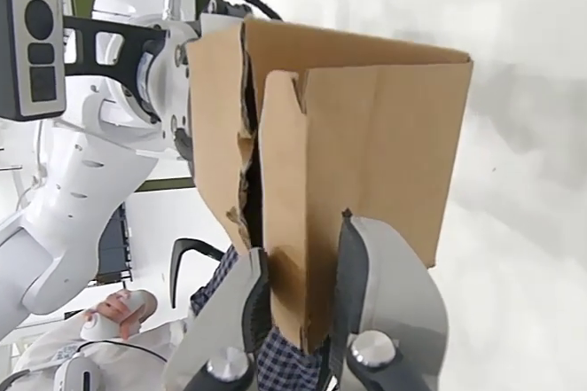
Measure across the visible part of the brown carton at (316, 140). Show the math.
Real span ≈ 9.4 cm
Opposite edges: (286, 336), (334, 31)
Apparent span = √((334 - 286)² + (336 - 31)²) = 309 px
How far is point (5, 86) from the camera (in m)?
0.189
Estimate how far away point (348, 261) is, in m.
0.110
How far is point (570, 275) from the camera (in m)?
0.213
